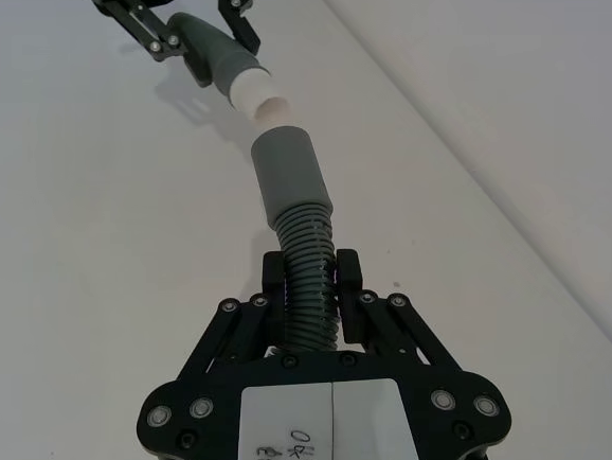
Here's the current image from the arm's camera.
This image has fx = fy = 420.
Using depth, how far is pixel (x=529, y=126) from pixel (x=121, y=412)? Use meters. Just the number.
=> 0.369
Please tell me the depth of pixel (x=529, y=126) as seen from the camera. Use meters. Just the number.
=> 0.352
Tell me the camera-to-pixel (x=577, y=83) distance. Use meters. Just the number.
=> 0.309
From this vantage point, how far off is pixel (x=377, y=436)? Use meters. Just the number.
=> 0.098
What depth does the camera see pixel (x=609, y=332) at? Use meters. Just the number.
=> 0.350
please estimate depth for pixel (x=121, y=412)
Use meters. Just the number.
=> 0.231
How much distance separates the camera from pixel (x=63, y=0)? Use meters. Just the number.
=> 0.381
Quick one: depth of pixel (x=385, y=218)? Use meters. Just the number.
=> 0.353
